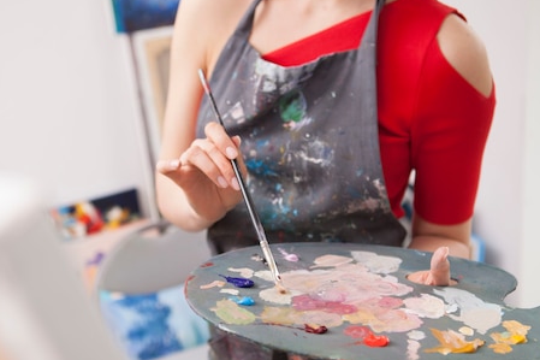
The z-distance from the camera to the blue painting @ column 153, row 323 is 1.95 m.
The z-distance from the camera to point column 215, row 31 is 0.98 m.
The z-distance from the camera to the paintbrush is 0.85 m.
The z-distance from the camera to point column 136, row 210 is 2.79 m.
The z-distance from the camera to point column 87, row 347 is 0.42 m.
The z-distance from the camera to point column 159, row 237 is 1.88 m.
